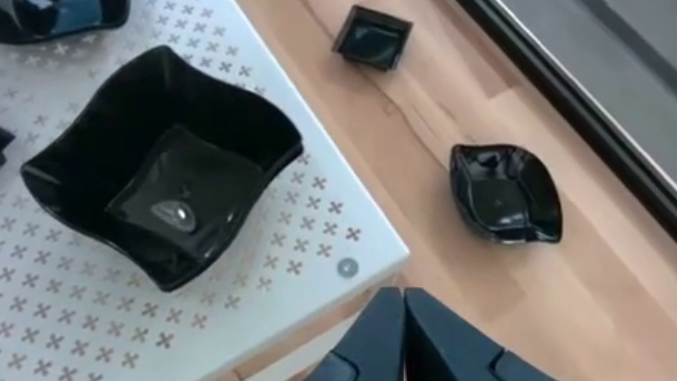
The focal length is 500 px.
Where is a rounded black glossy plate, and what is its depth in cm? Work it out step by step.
Pixel: (507, 198)
Endpoints: (453, 193), (556, 193)
Size in pixels = 556 - 453 = 103 px
True size ≈ 8.4 cm
Depth = focal length · true size / size in pixels = 500 · 8.4 / 103 = 40.8 cm
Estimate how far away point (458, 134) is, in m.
0.448
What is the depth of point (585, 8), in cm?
168.5
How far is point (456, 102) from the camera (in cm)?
46.2
